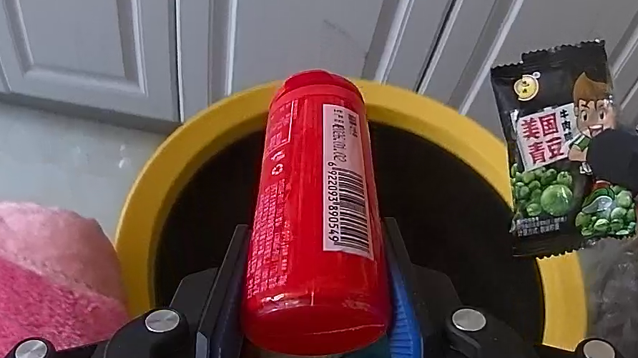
Considering only the image's vertical axis, the way the yellow-rimmed trash bin at x=443, y=171 lies from the packet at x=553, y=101 is down.
Carrying the yellow-rimmed trash bin at x=443, y=171 to the red bottle means a horizontal move to the left in the frame.
The way the red bottle must go, vertically in the frame, to land at the packet is up.
In this photo, the way the packet must go, left or right, to reach the red bottle is left.
